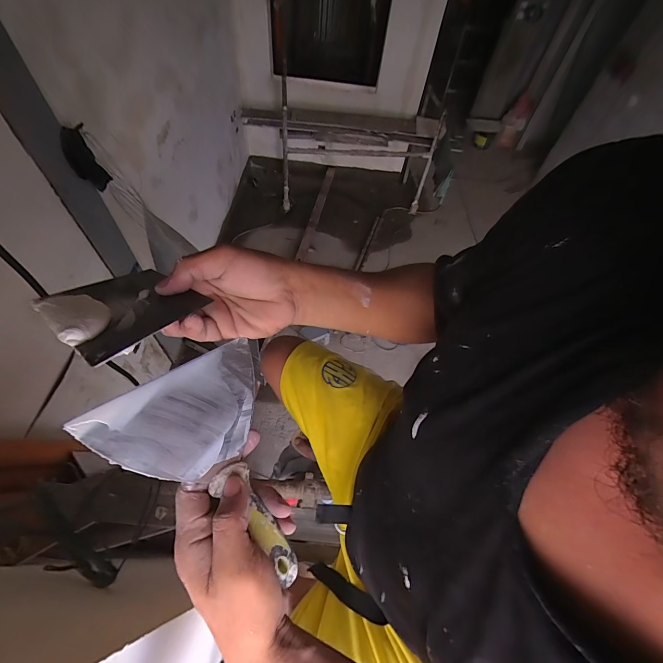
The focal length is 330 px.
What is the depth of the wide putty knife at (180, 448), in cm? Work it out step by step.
Edge pixels: (69, 421), (294, 581)
Real span parallel to the image plane: about 21.9 cm
Span in the image = sqrt((294 - 69)^2 + (581 - 421)^2) = 276 px
Depth = focal length * real span / span in the image = 330 * 21.9 / 276 = 26.2 cm
